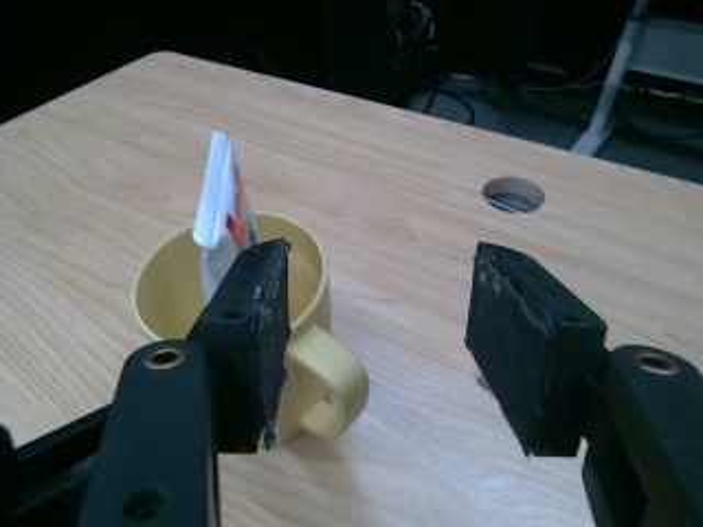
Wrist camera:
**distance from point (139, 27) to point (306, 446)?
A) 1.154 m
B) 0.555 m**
A) 1.154 m

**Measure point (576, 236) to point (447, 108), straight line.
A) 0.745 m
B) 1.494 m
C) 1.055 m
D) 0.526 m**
B) 1.494 m

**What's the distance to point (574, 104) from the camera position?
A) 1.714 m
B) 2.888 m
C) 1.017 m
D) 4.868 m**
A) 1.714 m

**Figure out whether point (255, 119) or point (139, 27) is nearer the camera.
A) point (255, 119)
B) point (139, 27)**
A) point (255, 119)

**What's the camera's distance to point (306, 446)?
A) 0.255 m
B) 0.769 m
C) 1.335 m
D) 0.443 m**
A) 0.255 m

